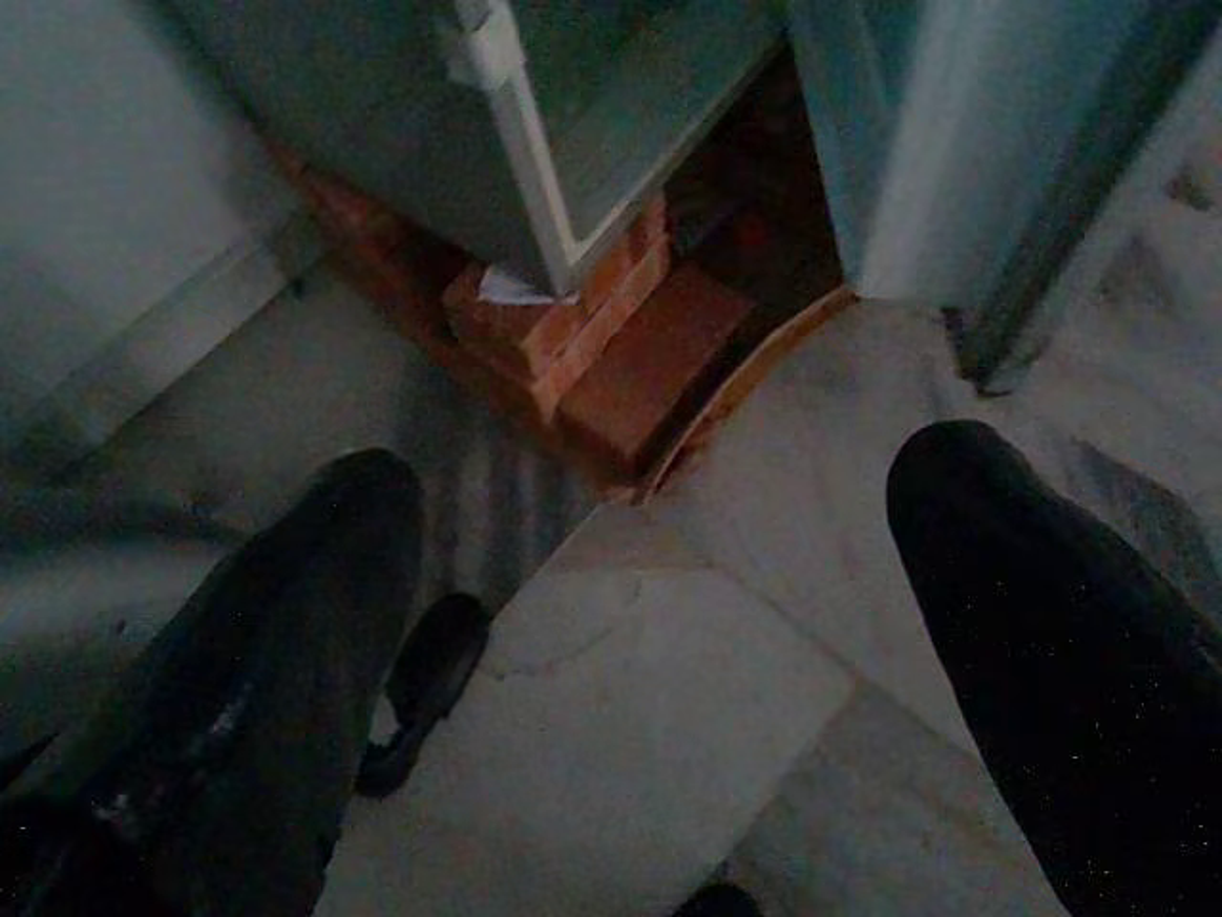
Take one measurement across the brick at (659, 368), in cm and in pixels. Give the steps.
Actual size ≈ 9.3 cm
Opposite edges: (617, 335), (694, 395)
Apparent size = sqrt((694 - 617)^2 + (395 - 335)^2) = 98 px
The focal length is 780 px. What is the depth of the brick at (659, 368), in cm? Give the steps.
Distance = focal length * actual size / apparent size = 780 * 9.3 / 98 = 74.0 cm
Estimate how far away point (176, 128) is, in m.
0.720
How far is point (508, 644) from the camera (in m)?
0.708
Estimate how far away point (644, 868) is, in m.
0.619
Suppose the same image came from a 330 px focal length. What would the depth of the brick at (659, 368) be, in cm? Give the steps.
Distance = focal length * actual size / apparent size = 330 * 9.3 / 98 = 31.3 cm
